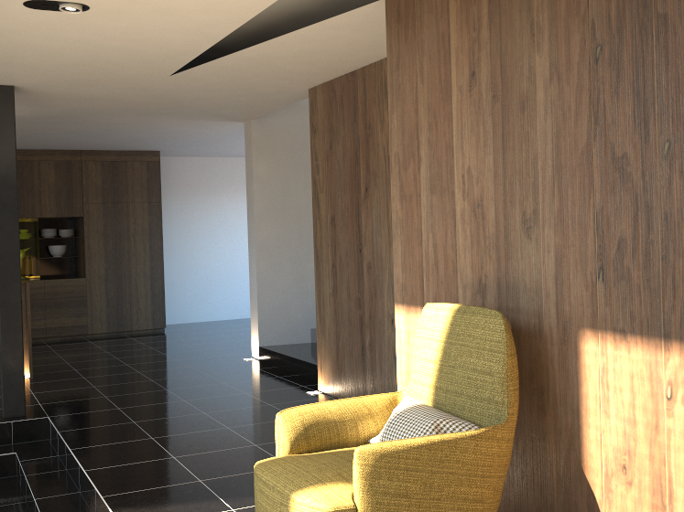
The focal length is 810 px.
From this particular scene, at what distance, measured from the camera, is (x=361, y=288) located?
6462 mm

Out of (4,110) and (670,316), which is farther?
(4,110)

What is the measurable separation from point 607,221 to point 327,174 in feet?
13.3

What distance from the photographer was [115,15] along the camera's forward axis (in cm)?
450

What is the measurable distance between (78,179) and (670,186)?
9.89 m

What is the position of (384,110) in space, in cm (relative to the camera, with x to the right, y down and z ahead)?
(31, -108, 602)

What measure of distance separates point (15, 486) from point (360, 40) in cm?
402

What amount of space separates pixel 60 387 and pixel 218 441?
284cm

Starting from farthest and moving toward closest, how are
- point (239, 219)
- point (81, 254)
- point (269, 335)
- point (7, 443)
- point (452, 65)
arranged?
point (239, 219), point (81, 254), point (269, 335), point (7, 443), point (452, 65)

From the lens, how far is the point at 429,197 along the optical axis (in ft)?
13.4

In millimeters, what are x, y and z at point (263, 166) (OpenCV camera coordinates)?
(-885, -1002, 9058)

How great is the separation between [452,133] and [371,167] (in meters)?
2.37

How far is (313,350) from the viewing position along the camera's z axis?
28.4 feet

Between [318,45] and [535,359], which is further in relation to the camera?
[318,45]

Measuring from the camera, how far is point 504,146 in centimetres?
355

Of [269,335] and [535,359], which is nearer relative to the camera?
[535,359]

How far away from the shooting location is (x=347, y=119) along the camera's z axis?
6.54 m

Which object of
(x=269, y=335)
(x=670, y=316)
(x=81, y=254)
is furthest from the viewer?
(x=81, y=254)

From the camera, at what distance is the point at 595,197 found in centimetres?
310

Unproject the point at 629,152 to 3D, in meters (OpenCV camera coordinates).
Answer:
(1.02, -0.37, 2.94)

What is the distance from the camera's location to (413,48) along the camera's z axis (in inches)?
164

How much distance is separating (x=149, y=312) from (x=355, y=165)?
6367mm

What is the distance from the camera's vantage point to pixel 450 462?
300 centimetres
